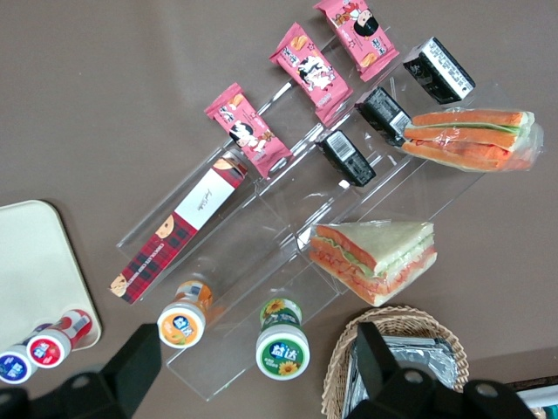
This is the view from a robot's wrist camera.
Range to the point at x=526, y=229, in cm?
56 cm
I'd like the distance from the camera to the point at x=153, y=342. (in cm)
13 cm
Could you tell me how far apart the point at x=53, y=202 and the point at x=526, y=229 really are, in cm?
78 cm
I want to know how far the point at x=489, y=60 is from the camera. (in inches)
20 in
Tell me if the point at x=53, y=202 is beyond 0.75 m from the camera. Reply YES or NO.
NO
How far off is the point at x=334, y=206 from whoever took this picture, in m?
0.54 m
